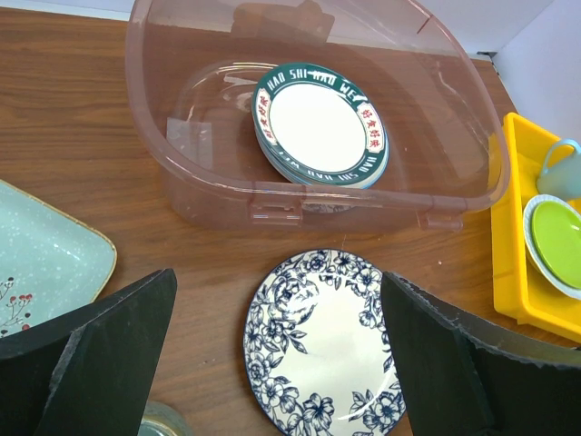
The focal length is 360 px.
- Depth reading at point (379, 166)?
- 49.2 centimeters
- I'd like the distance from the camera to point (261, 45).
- 50.9 centimeters
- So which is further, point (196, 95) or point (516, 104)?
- point (516, 104)
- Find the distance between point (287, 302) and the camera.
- 40.6 centimeters
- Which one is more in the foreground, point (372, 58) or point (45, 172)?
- point (45, 172)
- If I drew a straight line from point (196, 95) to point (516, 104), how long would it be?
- 74.1 centimeters
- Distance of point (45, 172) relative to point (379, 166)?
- 40.2 centimeters
